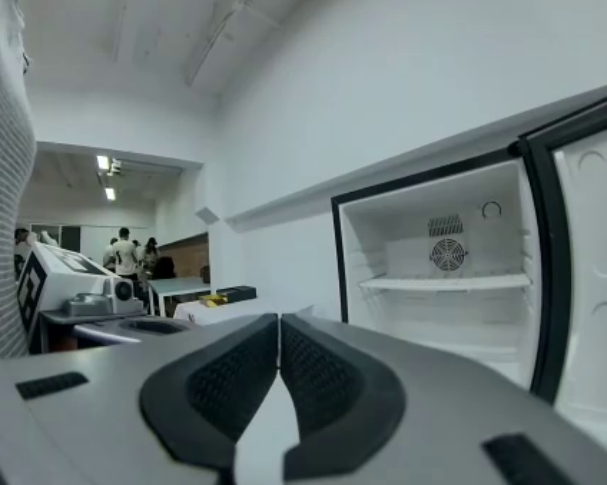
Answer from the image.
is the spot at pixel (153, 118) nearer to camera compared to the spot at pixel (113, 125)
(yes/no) No
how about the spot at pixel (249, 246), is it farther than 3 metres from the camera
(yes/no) No
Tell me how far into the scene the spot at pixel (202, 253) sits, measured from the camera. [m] 3.01
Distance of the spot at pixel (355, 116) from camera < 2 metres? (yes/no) Yes
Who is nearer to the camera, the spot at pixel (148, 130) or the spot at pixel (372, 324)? spot at pixel (372, 324)
